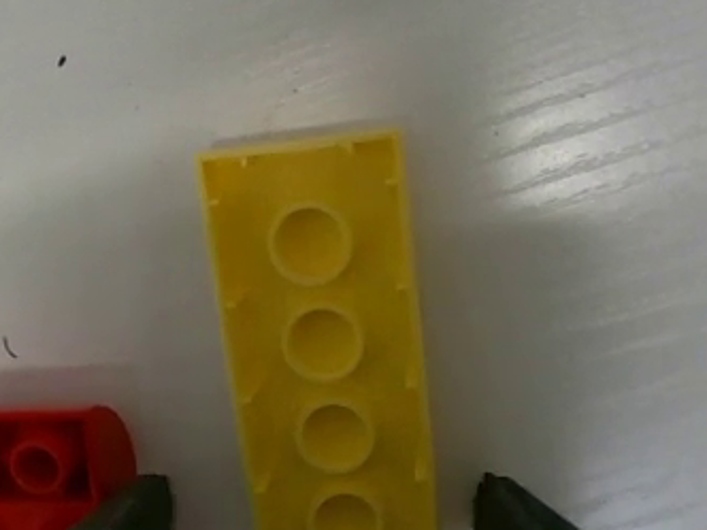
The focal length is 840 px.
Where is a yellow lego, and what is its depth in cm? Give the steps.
Pixel: (309, 235)
Edges: (240, 423), (424, 404)
Span in the image = √((424 − 240)² + (423 − 404)²) = 185 px
Real span ≈ 3.0 cm
Depth = focal length × real span ÷ span in the image = 840 × 3.0 ÷ 185 = 13.6 cm
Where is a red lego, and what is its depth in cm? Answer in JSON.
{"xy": [7, 475], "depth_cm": 14.1}
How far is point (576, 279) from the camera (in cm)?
13.9
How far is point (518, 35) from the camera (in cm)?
12.9
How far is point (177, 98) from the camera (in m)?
0.136
